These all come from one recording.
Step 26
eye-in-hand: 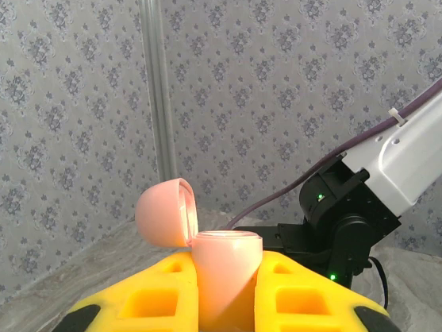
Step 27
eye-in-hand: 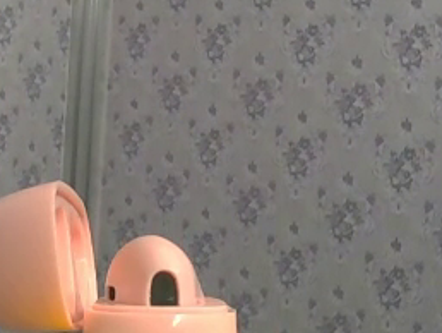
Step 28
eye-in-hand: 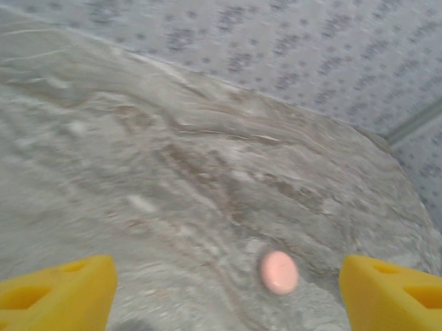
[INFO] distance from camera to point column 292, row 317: 31.8 cm
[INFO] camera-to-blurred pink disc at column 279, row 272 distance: 31.9 cm
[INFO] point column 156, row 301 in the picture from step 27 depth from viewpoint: 8.6 cm
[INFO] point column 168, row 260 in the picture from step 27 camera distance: 8.9 cm
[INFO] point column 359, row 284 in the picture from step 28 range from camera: 7.9 cm
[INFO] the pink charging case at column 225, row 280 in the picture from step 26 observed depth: 7.9 cm
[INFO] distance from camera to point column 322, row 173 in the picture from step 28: 51.0 cm
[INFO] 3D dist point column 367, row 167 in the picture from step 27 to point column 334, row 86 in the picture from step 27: 9.7 cm
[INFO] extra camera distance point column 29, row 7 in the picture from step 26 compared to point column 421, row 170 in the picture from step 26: 29.7 cm
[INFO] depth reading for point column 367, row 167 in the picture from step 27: 76.7 cm
